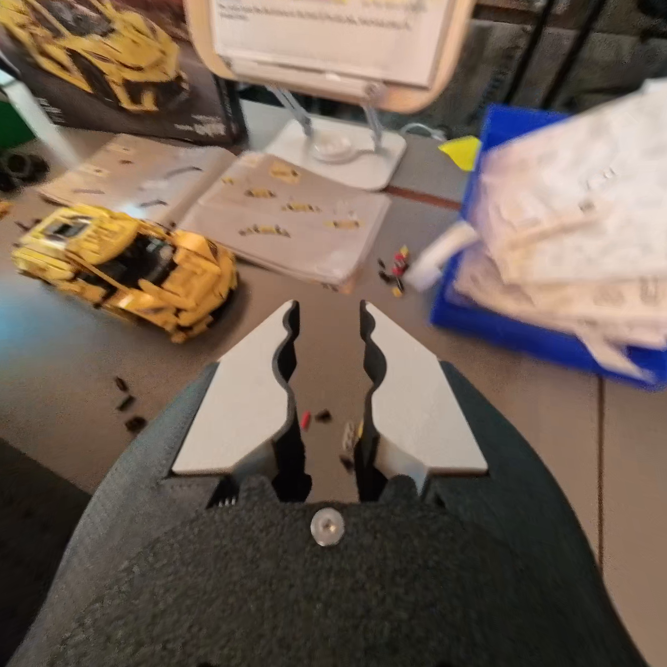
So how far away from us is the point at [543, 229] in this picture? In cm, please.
27.2 centimeters
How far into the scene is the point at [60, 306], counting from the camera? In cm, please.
35.0 centimeters
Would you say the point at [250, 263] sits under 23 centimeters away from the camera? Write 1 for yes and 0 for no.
0
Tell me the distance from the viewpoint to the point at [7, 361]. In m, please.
0.315 meters
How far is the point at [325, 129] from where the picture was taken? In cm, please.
51.8 centimeters
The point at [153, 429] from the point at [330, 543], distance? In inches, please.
2.1 inches
